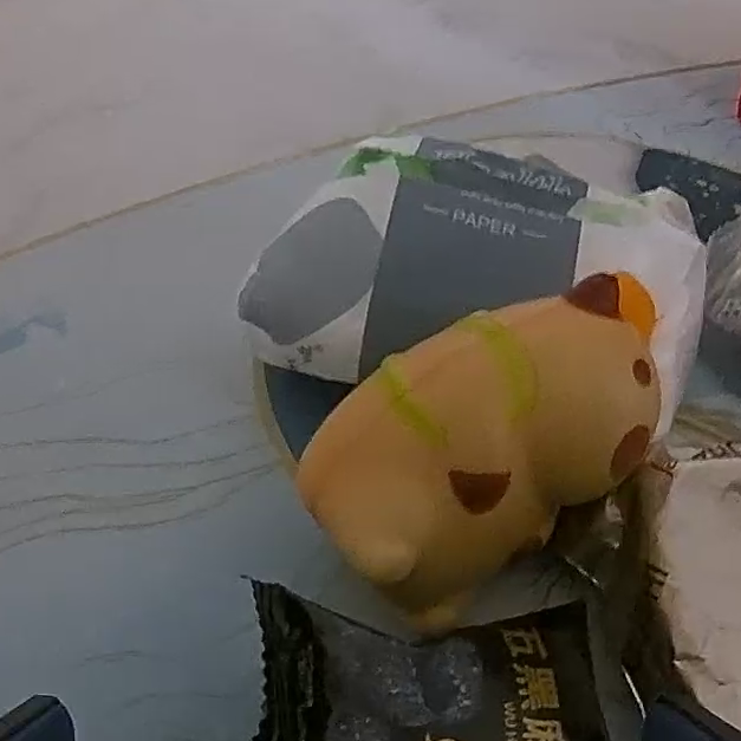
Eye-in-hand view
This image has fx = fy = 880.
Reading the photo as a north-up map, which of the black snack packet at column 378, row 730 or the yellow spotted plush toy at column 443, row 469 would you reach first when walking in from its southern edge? the black snack packet
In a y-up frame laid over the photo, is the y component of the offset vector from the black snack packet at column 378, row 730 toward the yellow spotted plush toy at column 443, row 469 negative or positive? positive
